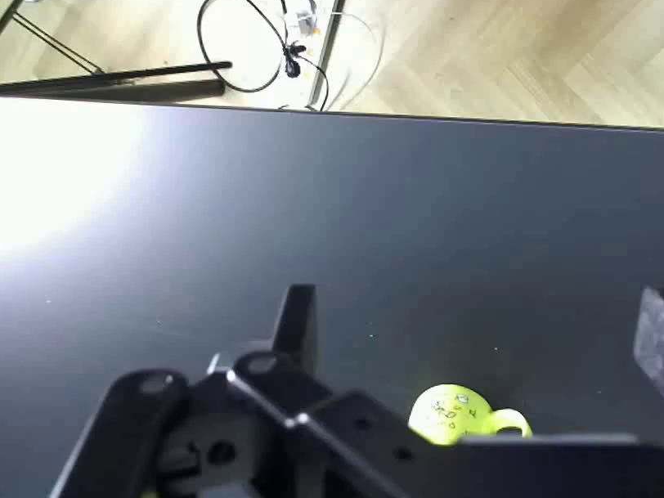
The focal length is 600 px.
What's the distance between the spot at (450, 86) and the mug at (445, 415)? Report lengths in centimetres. about 91.2 cm
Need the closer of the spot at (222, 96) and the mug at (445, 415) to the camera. the mug at (445, 415)
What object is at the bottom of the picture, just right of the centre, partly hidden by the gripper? A mug
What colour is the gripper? Black
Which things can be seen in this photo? A dark tabletop, a mug, a black gripper, cables and a wooden floor.
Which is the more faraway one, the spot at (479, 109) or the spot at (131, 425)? the spot at (479, 109)
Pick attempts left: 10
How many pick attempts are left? 10 attempts
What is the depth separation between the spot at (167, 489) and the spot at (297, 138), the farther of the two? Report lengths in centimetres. about 45.8 cm
